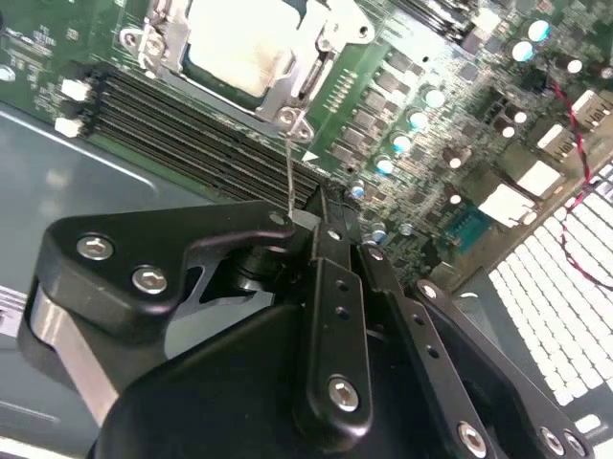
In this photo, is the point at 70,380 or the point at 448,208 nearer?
the point at 70,380

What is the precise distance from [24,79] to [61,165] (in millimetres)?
45

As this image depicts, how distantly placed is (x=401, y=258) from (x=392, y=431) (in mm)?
182

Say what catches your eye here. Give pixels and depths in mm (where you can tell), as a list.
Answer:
- thin wire locking lever (289, 167)
- silver cpu cover (307, 77): 180 mm
- pale silver cpu (235, 53): 172 mm

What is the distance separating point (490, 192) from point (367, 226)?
71 mm

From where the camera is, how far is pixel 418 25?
0.170 m

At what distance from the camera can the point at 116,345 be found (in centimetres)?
6.6

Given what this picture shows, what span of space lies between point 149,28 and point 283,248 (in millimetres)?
131

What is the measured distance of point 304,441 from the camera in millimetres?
59

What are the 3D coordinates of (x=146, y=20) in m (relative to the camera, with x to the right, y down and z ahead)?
(-0.071, -0.093, 0.168)

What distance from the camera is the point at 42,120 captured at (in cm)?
20.2

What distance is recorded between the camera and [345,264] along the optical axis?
10.9 cm

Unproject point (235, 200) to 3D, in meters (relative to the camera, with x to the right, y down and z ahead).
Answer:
(-0.041, -0.016, 0.223)

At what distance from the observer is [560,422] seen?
0.083 meters

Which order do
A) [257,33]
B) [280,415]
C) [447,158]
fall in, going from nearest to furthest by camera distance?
[280,415] → [257,33] → [447,158]

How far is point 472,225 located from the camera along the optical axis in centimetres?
21.6

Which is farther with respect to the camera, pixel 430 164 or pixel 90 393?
pixel 430 164

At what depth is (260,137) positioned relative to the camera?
201 millimetres
